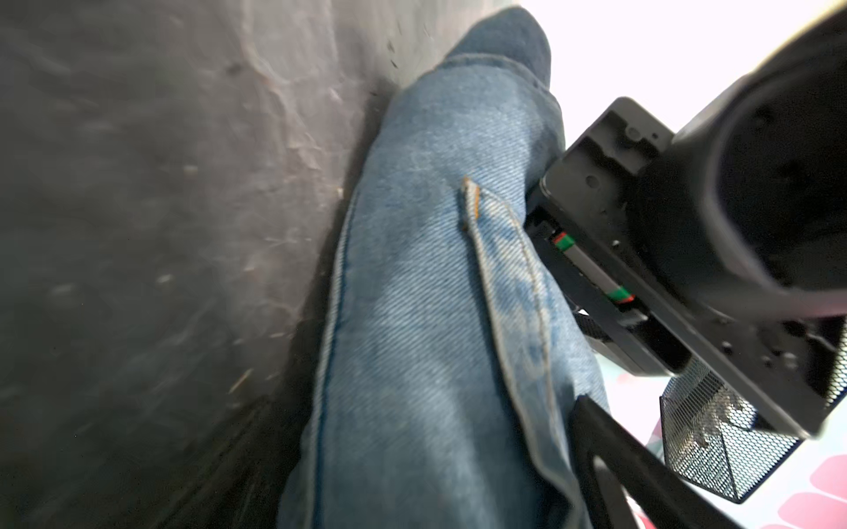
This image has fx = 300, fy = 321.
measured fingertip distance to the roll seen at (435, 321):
4.2 cm
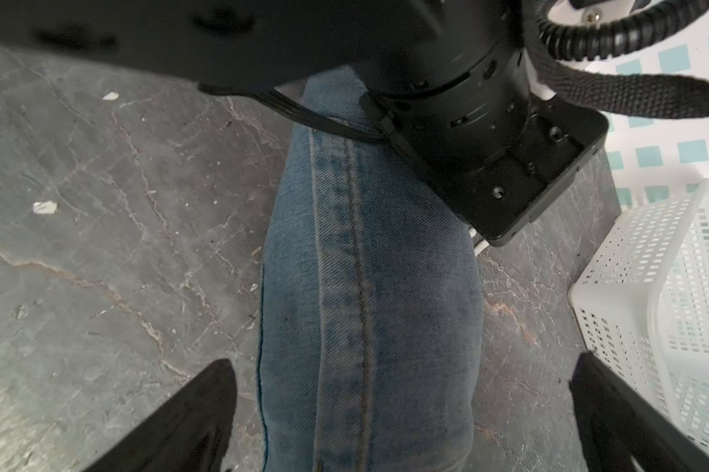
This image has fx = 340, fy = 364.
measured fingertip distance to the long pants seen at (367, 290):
5.5 cm
